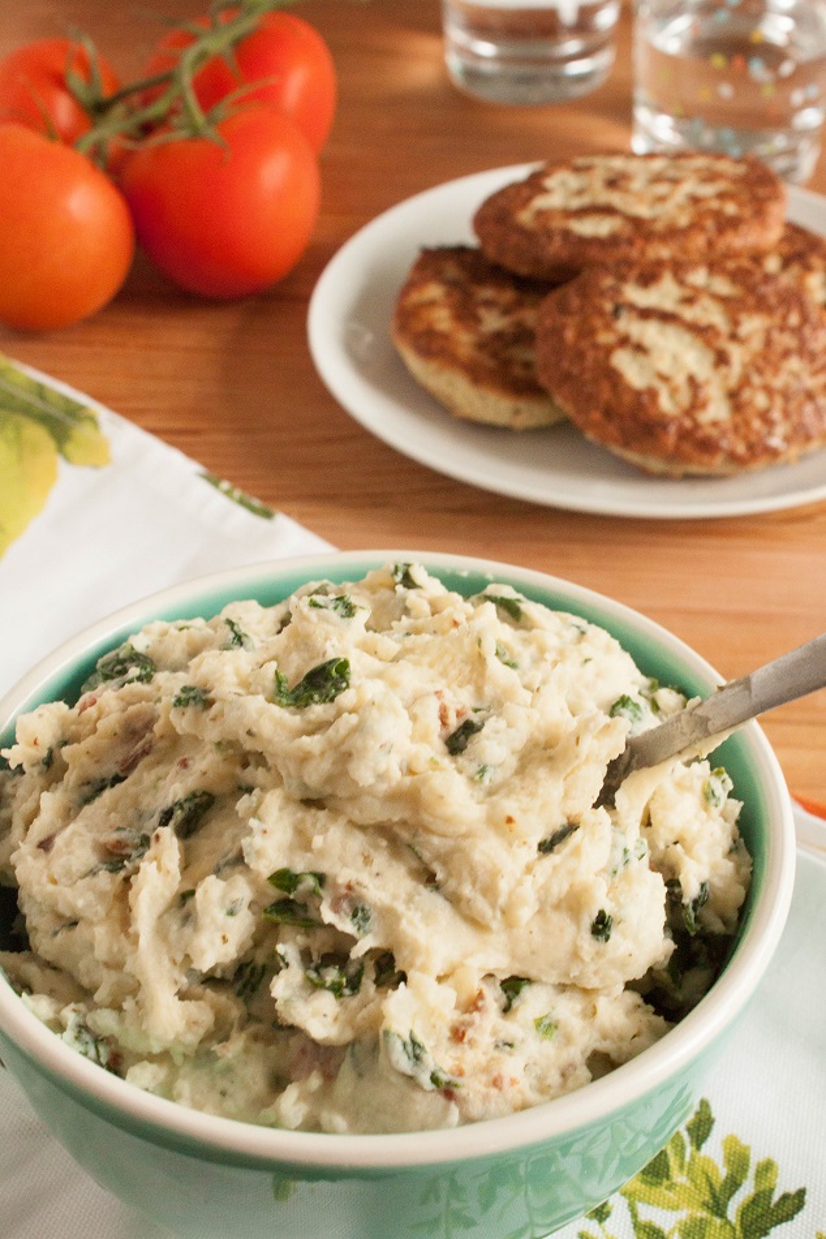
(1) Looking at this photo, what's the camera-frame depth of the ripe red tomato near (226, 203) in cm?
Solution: Roughly 63.6 centimeters.
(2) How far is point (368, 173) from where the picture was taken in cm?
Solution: Roughly 73.5 centimeters.
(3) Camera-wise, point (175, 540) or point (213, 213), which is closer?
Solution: Point (175, 540).
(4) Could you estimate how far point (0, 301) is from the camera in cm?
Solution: Roughly 62.5 centimeters.
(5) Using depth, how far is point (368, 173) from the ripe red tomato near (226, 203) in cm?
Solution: Roughly 11.2 centimeters.
